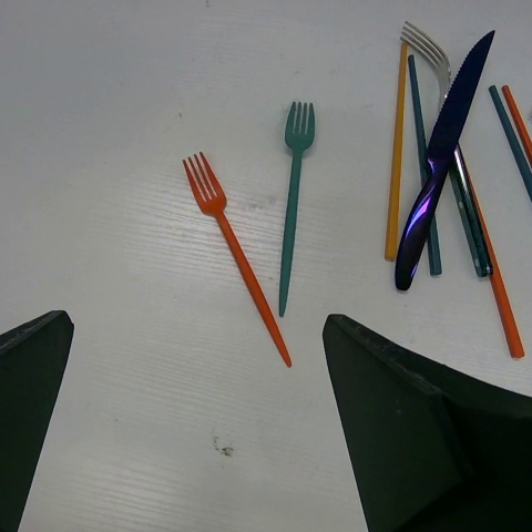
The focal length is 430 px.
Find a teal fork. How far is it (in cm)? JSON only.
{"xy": [293, 200], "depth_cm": 33.7}
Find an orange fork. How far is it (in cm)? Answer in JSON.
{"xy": [237, 254], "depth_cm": 33.0}
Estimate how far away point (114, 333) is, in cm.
32.8
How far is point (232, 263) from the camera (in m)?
0.333
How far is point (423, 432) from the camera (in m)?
0.079
